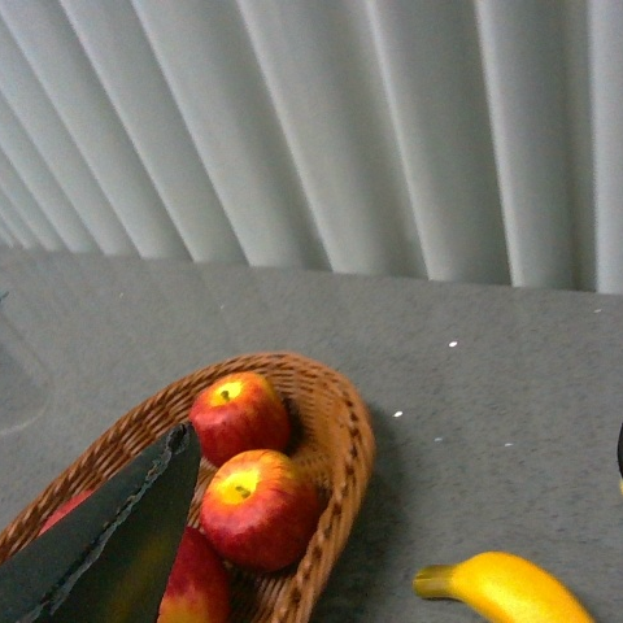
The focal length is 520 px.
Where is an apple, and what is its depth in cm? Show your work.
Location: (261, 505)
Edge pixels: (234, 563), (286, 457)
Apparent size = sqrt((286 - 234)^2 + (563 - 457)^2) = 118 px
Actual size ≈ 6.6 cm
Distance from the camera = focal length * actual size / apparent size = 520 * 6.6 / 118 = 29.1 cm
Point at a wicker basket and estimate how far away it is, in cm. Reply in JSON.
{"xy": [318, 396], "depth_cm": 38.3}
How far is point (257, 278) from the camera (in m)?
0.755
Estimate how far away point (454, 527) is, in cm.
33.3
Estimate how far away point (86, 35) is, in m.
0.602
